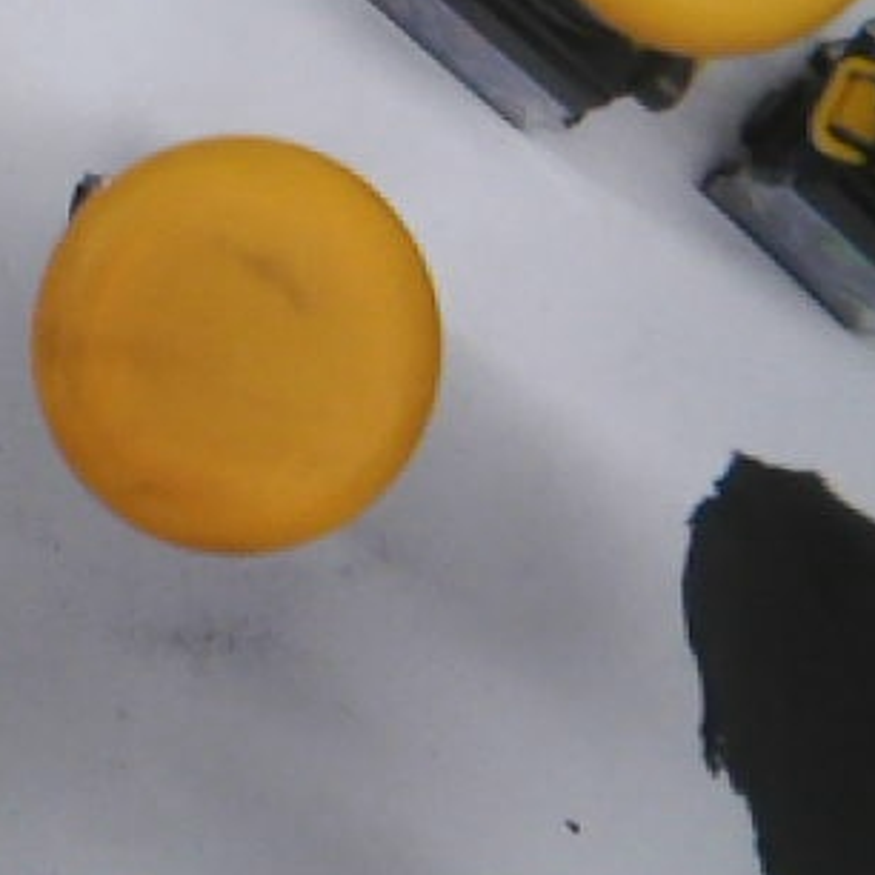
A gripper closing on the yellow button at (235, 344) needs an opening of about 38 mm.
The distance from the camera to the yellow button at (235, 344) is 128 mm.
